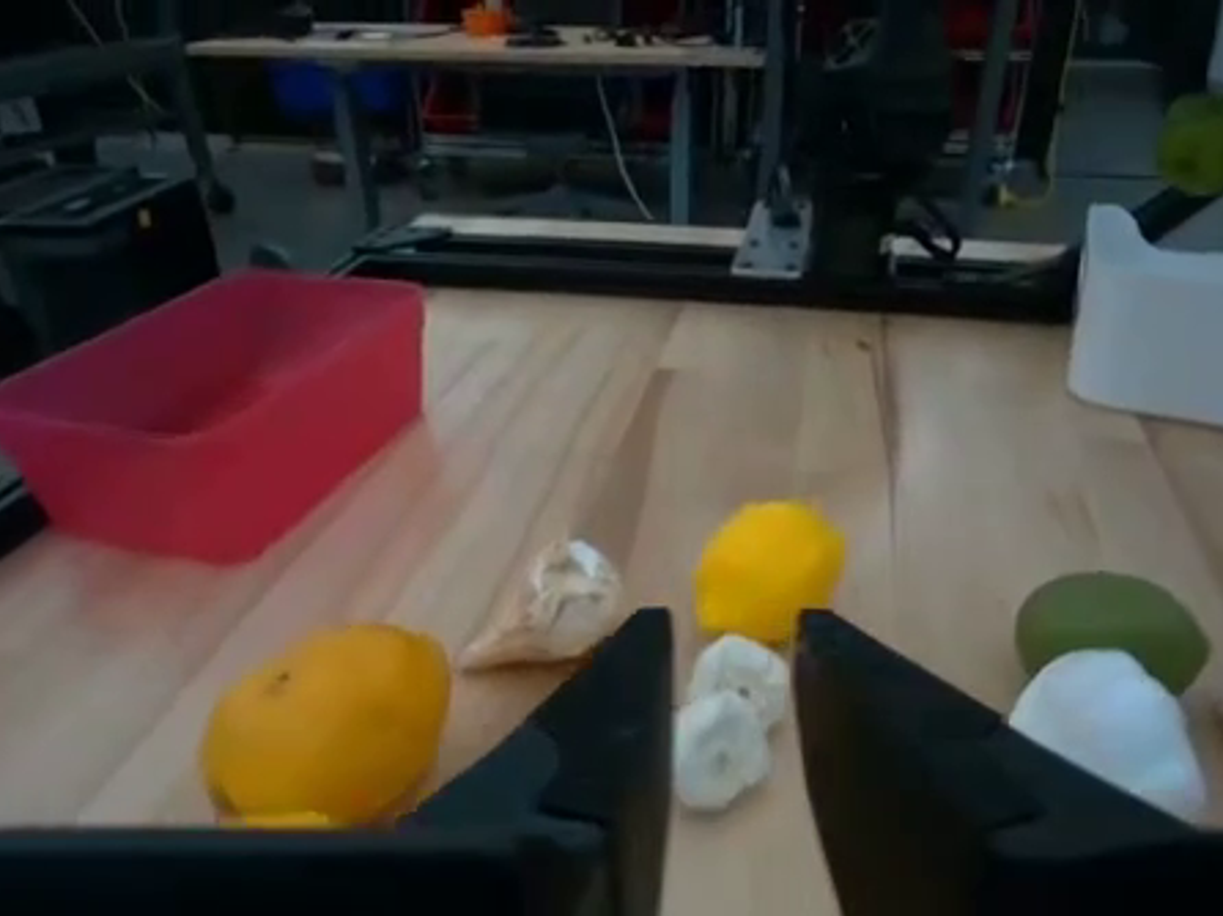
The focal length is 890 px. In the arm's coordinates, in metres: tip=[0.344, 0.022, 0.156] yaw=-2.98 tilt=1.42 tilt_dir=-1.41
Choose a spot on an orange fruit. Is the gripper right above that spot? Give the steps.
Orange fruit: at (330, 719)
Going straight down, the gripper lands: below the picture
Gap right in the picture: about -0.104 m
Gap up in the picture: about 0.103 m
Picture right, in the arm's axes = (cos(yaw), sin(yaw)) = (cos(-2.98), sin(-2.98)) = (-0.987, -0.161)
Picture up, in the arm's axes = (-sin(yaw), cos(yaw)) = (0.161, -0.987)
Move = gap right * picture right + gap up * picture up = -0.104 * (-0.987, -0.161) + 0.103 * (0.161, -0.987) = (0.119, -0.085) m
New position = tip + move = (0.344, 0.022) + (0.119, -0.085) = (0.463, -0.063) m
Length of the move = sqrt(0.119^2 + (-0.085)^2) = 0.146 m
Lined up (within 0.02 m)? 0.146 >= 0.02, so no
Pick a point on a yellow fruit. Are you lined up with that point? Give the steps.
Yellow fruit: at (769, 571)
Going straight down, the gripper lands: below the picture
Gap right in the picture: about 0.029 m
Gap up in the picture: about 0.184 m
Picture right, in the arm's axes = (cos(yaw), sin(yaw)) = (cos(-2.98), sin(-2.98)) = (-0.987, -0.161)
Picture up, in the arm's axes = (-sin(yaw), cos(yaw)) = (0.161, -0.987)
Move = gap right * picture right + gap up * picture up = 0.029 * (-0.987, -0.161) + 0.184 * (0.161, -0.987) = (0.001, -0.186) m
New position = tip + move = (0.344, 0.022) + (0.001, -0.186) = (0.345, -0.164) m
Length of the move = sqrt(0.001^2 + (-0.186)^2) = 0.186 m
Lined up (within 0.02 m)? 0.186 >= 0.02, so no
